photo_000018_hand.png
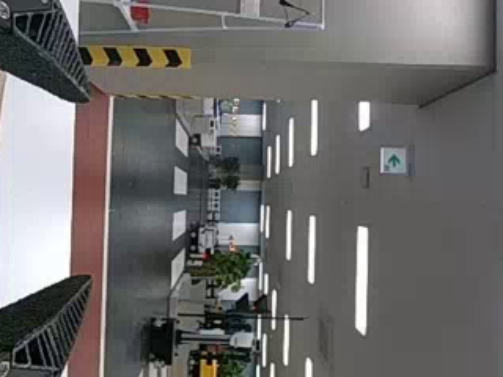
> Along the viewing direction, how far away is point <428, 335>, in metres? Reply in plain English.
About 2.83 m.
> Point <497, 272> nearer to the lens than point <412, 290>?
yes
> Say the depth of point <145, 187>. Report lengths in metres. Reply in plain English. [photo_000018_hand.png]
About 4.29 m from the camera.
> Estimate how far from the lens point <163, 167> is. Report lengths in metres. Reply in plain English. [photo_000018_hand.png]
About 5.50 m.
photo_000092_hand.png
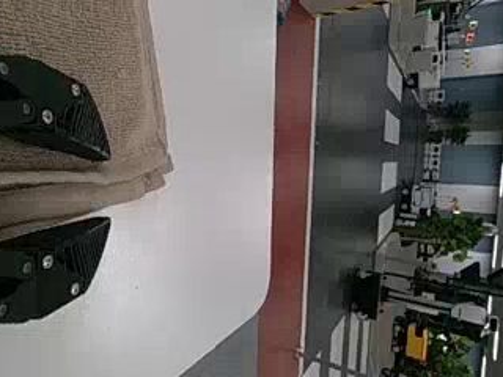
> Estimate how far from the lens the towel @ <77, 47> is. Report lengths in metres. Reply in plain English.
About 0.19 m from the camera.
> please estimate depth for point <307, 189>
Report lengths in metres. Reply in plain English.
Close to 2.97 m.
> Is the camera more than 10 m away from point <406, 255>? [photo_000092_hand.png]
no
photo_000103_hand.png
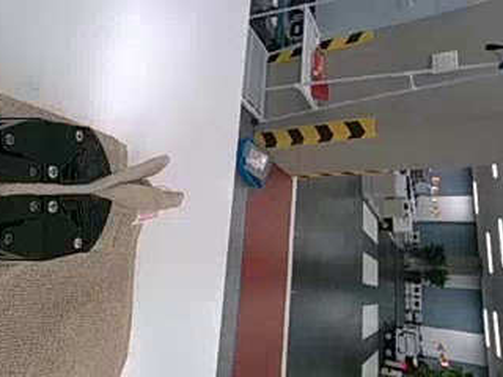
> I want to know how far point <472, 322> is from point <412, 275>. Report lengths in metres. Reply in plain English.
About 2.24 m.
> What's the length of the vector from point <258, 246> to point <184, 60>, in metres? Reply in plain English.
About 2.18 m.
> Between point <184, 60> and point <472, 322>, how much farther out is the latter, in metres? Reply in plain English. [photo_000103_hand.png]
Just about 11.61 m.
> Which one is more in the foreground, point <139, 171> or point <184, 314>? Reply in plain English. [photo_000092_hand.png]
That would be point <139, 171>.
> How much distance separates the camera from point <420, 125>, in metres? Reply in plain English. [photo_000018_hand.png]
It's 3.02 m away.
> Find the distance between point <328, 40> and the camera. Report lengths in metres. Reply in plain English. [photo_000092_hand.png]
It's 3.18 m away.
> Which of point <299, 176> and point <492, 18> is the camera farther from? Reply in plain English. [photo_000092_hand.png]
Point <492, 18> is further away.
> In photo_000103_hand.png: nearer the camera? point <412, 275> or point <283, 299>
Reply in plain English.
Point <283, 299>, it seems.
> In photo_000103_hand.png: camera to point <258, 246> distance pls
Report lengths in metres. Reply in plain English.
Point <258, 246> sits about 2.52 m away.
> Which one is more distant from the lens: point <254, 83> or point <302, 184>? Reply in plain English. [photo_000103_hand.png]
Point <302, 184> is further away.
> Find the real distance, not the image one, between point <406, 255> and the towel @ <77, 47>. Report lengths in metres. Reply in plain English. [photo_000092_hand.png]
Around 9.12 m, point to point.
